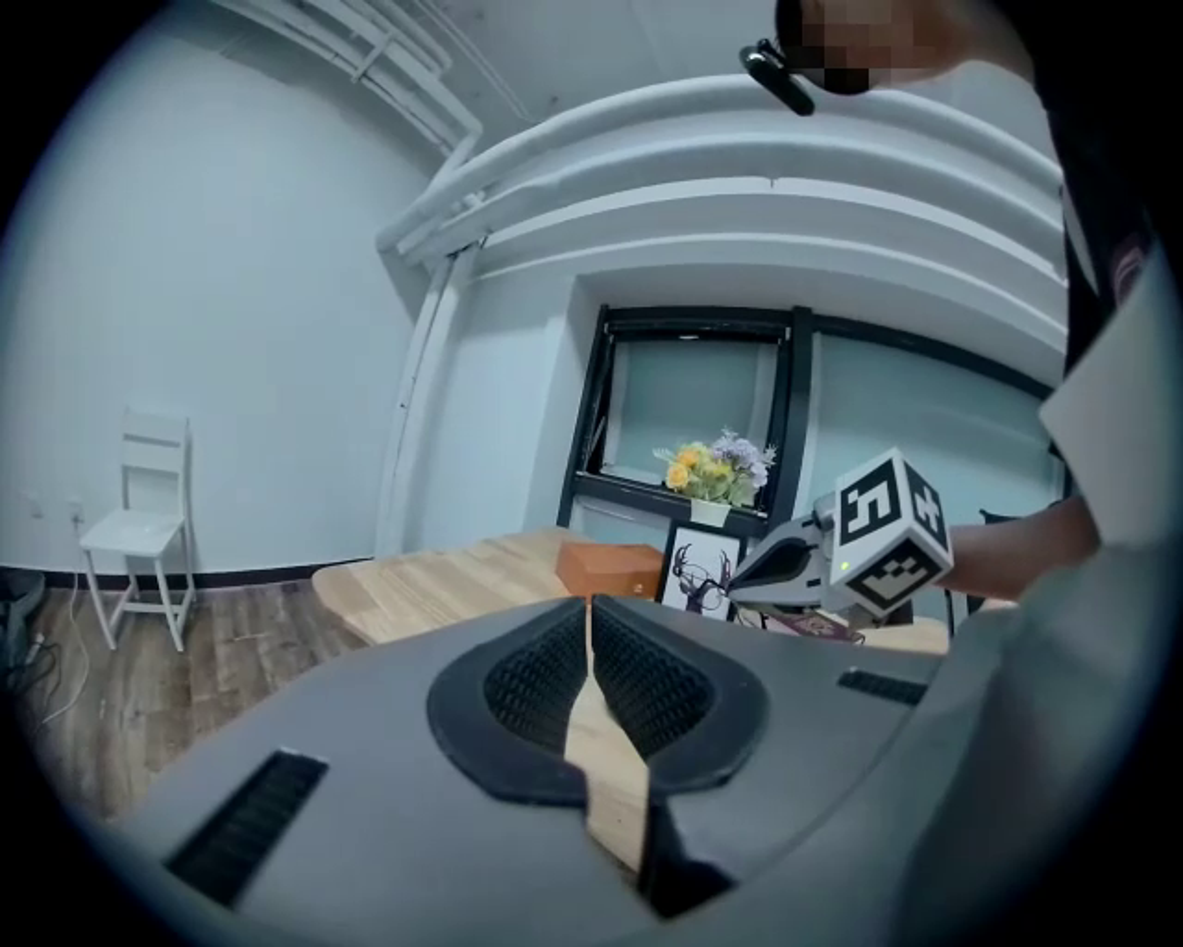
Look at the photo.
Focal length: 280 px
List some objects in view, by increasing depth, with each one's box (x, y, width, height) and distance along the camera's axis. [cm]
orange box: [556, 542, 108, 57]; 50.7 cm
white flower pot: [691, 499, 41, 28]; 52.4 cm
flower bouquet: [654, 429, 120, 80]; 53.1 cm

